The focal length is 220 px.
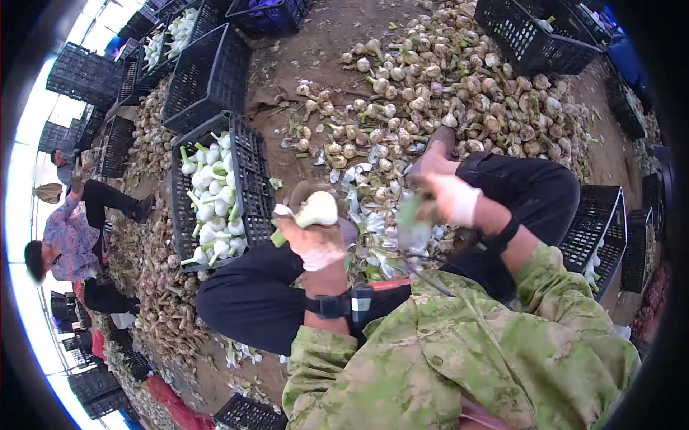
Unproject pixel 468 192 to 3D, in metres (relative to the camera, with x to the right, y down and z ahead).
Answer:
(0.193, -0.035, 0.295)

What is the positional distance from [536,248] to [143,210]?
5.179 ft

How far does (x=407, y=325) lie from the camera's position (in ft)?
0.874

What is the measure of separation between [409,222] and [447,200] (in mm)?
97

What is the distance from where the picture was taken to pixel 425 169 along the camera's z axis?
22.68 inches

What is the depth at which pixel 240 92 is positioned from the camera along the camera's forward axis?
2.465 feet

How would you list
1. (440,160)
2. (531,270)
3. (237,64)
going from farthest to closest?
(237,64) > (440,160) > (531,270)

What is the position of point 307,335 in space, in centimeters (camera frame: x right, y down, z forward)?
(-5.3, 18.6, 30.3)

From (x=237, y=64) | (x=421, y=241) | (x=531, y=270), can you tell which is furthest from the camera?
(x=237, y=64)

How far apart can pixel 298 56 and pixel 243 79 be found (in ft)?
0.864

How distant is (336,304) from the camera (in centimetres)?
30.7

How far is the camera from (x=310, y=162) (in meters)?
0.726

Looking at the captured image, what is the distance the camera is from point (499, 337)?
0.501 ft

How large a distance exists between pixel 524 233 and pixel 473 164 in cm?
25.1

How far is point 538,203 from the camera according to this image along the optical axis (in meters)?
0.310

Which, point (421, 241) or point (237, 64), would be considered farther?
point (237, 64)

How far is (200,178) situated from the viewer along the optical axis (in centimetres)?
55.3

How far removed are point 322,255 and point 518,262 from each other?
29.9 centimetres

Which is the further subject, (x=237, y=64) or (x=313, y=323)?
(x=237, y=64)

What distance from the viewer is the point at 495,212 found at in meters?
0.269

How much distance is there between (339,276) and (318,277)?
34 millimetres

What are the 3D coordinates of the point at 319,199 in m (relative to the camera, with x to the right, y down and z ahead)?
(-0.033, -0.024, 0.329)

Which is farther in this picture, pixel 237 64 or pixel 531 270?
pixel 237 64
